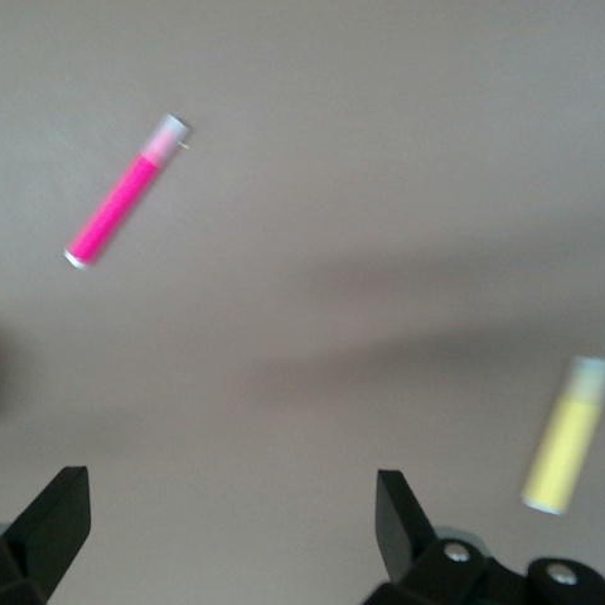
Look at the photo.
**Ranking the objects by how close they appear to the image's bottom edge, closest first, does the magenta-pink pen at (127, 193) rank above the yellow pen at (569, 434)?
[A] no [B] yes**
[A]

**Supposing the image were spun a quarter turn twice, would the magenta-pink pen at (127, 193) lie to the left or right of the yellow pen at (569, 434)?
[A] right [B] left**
[A]

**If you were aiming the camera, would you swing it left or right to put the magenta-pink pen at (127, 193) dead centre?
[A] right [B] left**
[B]

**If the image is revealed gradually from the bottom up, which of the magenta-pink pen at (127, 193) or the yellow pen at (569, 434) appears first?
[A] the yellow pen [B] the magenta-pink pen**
[A]

